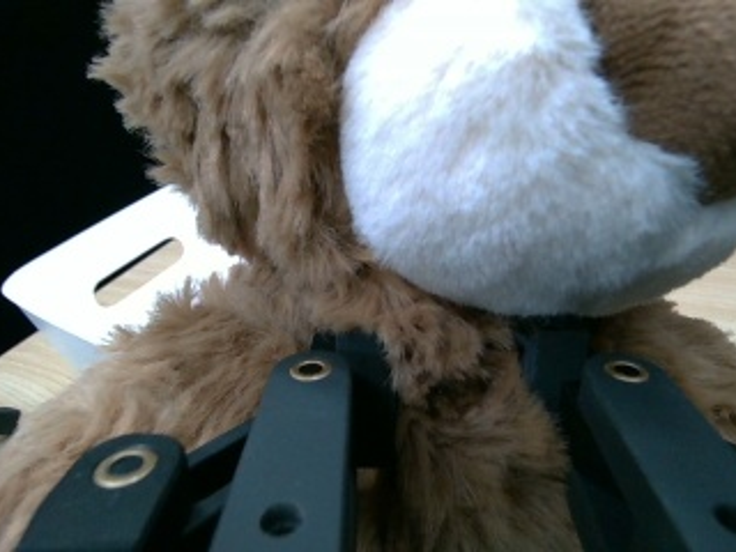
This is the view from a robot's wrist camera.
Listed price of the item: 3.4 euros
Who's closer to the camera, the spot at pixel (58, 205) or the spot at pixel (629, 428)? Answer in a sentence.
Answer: Between the spot at pixel (58, 205) and the spot at pixel (629, 428), the one closer to the camera is the spot at pixel (629, 428).
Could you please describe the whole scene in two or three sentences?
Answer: A fluffy brown soft toy with a pale muzzle fills most of the view, with the dark jaws of a gripper in front of it. Behind it, a white container with a slotted handle rests on a light wooden surface. The upper left background is very dark.
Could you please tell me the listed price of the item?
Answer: The listed price is 3.4 euros.
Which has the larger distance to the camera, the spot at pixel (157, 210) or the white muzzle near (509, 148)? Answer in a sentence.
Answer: Of the spot at pixel (157, 210) and the white muzzle near (509, 148), the more remote from the camera is the spot at pixel (157, 210).
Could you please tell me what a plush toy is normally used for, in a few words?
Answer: Cuddling and playing.
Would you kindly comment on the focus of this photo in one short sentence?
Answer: The photo is somewhat soft and slightly blurry.
